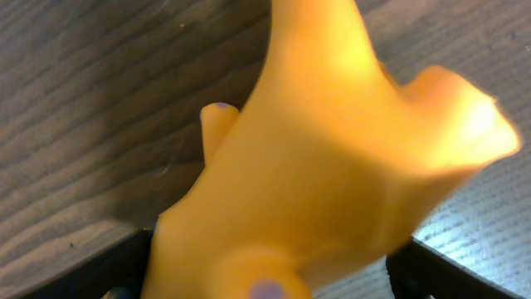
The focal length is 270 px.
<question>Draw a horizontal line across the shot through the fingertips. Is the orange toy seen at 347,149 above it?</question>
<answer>yes</answer>
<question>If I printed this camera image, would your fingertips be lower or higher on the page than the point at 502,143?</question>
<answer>lower</answer>
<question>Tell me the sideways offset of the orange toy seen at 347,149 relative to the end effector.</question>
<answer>right 2.2 centimeters</answer>
